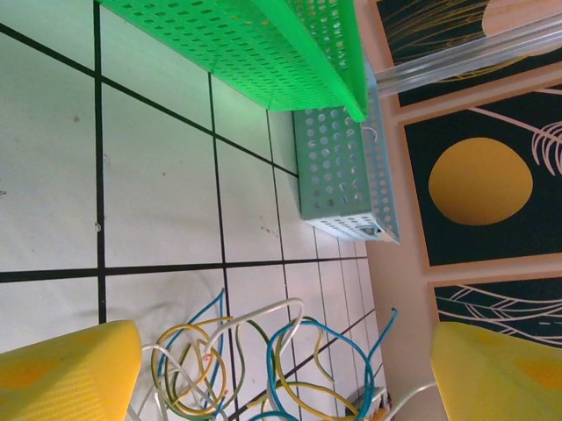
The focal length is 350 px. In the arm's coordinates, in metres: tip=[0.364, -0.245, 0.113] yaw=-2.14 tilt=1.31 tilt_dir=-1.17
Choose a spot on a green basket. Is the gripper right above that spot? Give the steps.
Green basket: pixel (260, 50)
Going straight down, the gripper lands at: (45, 351)
Gap right in the image ≈ 0.040 m
Gap up in the image ≈ 0.180 m
Image right, in the arm's axes = (cos(yaw), sin(yaw)) = (cos(-2.14), sin(-2.14)) = (-0.539, -0.842)
Image up, in the arm's axes = (-sin(yaw), cos(yaw)) = (0.842, -0.539)
Move = gap right * image right + gap up * image up = 0.040 * (-0.539, -0.842) + 0.180 * (0.842, -0.539) = (0.130, -0.131) m
Goal = tip + move = (0.364, -0.245) + (0.130, -0.131) = (0.494, -0.376) m
Distance to move = sqrt(0.130^2 + (-0.131)^2) = 0.185 m
Lined up (within 0.02 m)? 0.185 >= 0.02, so no
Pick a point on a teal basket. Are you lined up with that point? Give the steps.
Teal basket: pixel (342, 155)
Going straight down, the gripper lands at: (45, 351)
Gap right in the image ≈ 0.224 m
Gap up in the image ≈ 0.217 m
Image right, in the arm's axes = (cos(yaw), sin(yaw)) = (cos(-2.14), sin(-2.14)) = (-0.539, -0.842)
Image up, in the arm's axes = (-sin(yaw), cos(yaw)) = (0.842, -0.539)
Move = gap right * image right + gap up * image up = 0.224 * (-0.539, -0.842) + 0.217 * (0.842, -0.539) = (0.062, -0.306) m
Goal = tip + move = (0.364, -0.245) + (0.062, -0.306) = (0.426, -0.551) m
Distance to move = sqrt(0.062^2 + (-0.306)^2) = 0.312 m
Lined up (within 0.02 m)? 0.312 >= 0.02, so no
